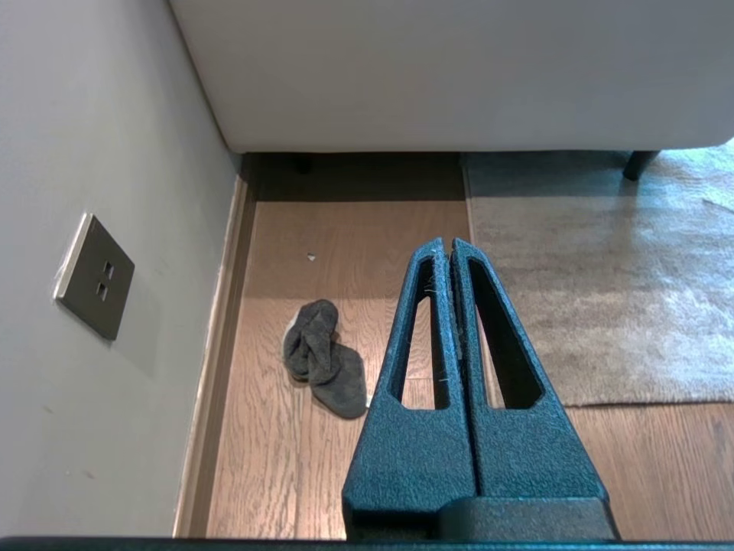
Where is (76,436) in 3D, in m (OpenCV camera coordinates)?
(-0.243, 0.135, 0.433)

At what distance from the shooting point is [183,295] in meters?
0.656

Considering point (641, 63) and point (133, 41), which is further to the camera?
point (641, 63)

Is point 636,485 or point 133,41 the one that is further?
point 636,485

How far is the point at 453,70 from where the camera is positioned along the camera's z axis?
674mm

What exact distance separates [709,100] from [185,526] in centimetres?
93.2

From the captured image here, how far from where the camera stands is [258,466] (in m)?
0.713

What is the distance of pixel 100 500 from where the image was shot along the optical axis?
0.469 meters

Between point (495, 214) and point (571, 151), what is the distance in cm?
23.6

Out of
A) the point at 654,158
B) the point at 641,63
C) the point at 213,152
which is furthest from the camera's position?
the point at 654,158

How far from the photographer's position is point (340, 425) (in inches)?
29.08

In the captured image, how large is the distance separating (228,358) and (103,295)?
0.339 metres

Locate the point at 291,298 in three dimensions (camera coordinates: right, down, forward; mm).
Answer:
(-126, 41, 851)

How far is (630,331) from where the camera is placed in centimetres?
78.3

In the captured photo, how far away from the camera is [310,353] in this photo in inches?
29.21

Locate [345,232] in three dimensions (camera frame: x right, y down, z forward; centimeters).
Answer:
(-3.8, -7.7, 91.7)

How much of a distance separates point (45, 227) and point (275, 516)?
47.5 cm

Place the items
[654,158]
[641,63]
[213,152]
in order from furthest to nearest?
[654,158], [213,152], [641,63]

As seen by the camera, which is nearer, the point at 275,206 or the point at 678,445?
the point at 678,445

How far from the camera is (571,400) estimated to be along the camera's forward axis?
2.391 feet

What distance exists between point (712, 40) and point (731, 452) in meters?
0.578

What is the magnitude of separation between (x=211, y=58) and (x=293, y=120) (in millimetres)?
139

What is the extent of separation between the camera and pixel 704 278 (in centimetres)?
82.8
